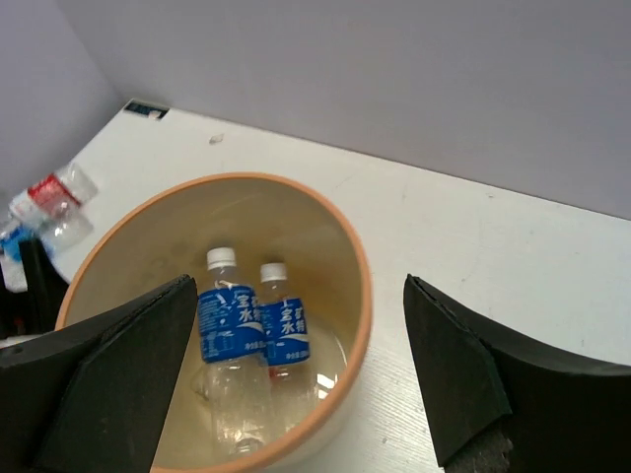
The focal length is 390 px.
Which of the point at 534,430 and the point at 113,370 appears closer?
the point at 534,430

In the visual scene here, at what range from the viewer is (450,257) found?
0.554 meters

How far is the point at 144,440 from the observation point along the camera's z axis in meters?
0.106

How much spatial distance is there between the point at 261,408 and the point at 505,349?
32.9 cm

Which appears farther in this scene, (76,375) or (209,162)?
(209,162)

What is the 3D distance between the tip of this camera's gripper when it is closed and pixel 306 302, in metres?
0.340

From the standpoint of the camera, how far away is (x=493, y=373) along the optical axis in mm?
75

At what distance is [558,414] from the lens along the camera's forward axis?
0.183 feet

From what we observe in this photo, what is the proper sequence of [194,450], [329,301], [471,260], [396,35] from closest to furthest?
1. [194,450]
2. [329,301]
3. [396,35]
4. [471,260]

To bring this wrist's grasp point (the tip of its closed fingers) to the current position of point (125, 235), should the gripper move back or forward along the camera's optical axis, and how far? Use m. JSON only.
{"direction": "forward", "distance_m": 0.194}

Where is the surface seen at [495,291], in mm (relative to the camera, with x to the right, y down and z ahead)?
(242, 66, 518)

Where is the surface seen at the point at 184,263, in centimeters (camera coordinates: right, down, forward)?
(-13.9, 2.3, 40.9)

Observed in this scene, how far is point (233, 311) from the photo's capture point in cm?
37.9

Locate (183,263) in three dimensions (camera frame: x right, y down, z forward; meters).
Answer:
(-0.140, 0.023, 0.409)

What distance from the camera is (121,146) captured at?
2.550 feet

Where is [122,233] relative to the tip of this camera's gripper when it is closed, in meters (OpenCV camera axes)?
(-0.165, -0.025, 0.191)

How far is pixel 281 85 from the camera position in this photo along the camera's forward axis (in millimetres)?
636

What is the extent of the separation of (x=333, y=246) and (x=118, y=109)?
0.781m

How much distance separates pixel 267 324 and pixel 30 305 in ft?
0.784

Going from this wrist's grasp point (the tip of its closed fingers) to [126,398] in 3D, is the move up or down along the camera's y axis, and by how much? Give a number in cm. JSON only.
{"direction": "down", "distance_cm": 2.3}

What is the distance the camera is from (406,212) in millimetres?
605

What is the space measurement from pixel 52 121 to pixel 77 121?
0.169 feet

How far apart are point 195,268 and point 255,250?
6.8cm

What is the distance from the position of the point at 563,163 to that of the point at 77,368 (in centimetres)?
60.6

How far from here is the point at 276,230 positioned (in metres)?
0.394

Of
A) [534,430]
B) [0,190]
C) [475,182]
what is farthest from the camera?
[0,190]

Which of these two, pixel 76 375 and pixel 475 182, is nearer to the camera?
pixel 76 375
